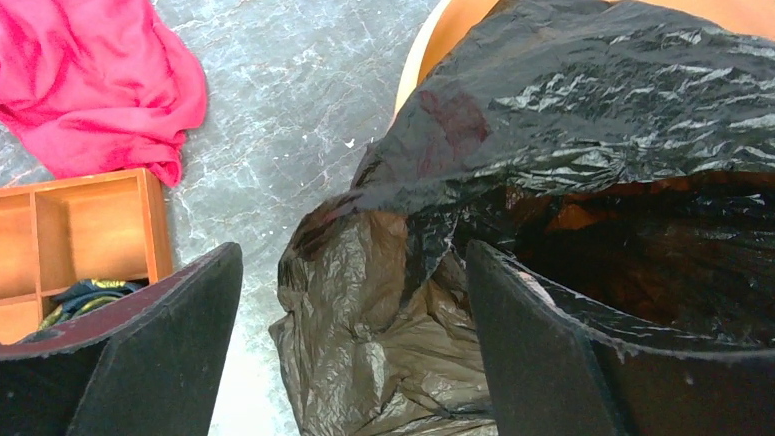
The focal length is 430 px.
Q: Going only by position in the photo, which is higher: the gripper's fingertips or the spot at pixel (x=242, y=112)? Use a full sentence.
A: The spot at pixel (x=242, y=112) is higher in the photo.
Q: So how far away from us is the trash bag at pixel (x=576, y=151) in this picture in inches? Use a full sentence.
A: The distance between the camera and the trash bag comes out to 5.0 inches.
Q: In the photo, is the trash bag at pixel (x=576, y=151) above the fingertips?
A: Yes.
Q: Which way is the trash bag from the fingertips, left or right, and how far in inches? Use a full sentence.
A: I need to move sideways to line up with the trash bag, and the move is 2.6 inches to the right.
